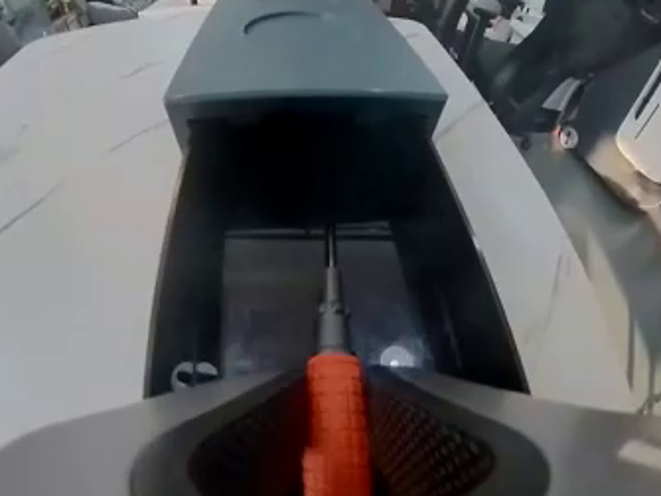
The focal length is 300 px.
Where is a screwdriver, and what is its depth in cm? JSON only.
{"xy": [336, 433], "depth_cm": 8.9}
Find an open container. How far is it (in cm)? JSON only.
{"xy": [198, 255], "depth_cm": 13.6}
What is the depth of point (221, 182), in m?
0.166
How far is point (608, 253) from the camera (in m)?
1.065
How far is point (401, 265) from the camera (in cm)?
17.8
